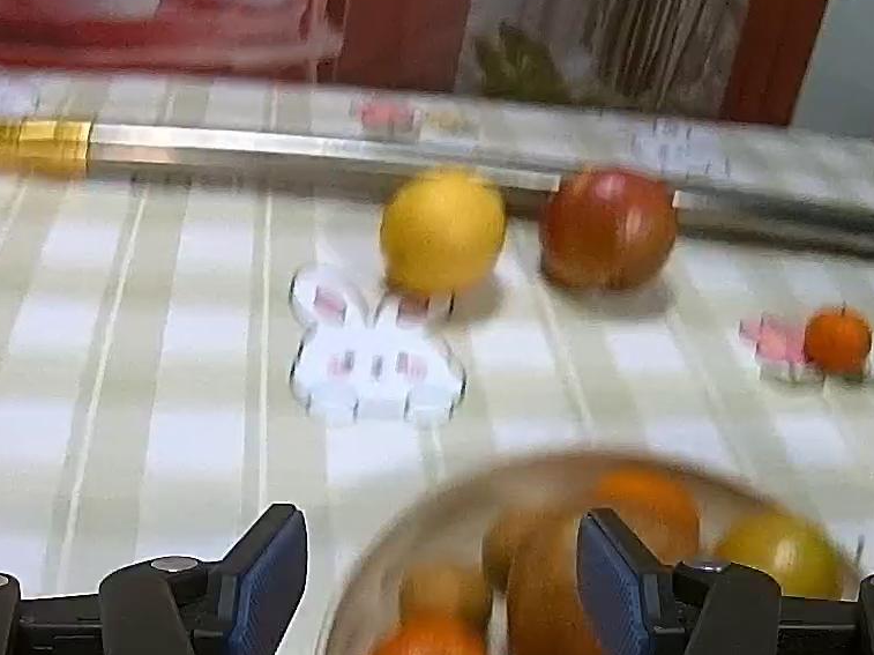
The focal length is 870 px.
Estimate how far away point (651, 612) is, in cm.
10.0
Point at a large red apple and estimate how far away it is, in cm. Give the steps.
Pixel: (611, 224)
Edge pixels: (542, 229), (675, 229)
Span in the image = 675 - 542 = 133 px
Actual span ≈ 6.5 cm
Depth = focal length * actual span / span in the image = 870 * 6.5 / 133 = 42.5 cm
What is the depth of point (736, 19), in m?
0.798
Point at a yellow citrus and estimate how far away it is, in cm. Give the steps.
Pixel: (443, 224)
Edge pixels: (442, 169), (442, 293)
Span in the image = 293 - 169 = 124 px
Actual span ≈ 5.5 cm
Depth = focal length * actual span / span in the image = 870 * 5.5 / 124 = 38.6 cm
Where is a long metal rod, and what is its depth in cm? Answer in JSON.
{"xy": [65, 146], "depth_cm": 41.8}
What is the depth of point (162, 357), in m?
0.338
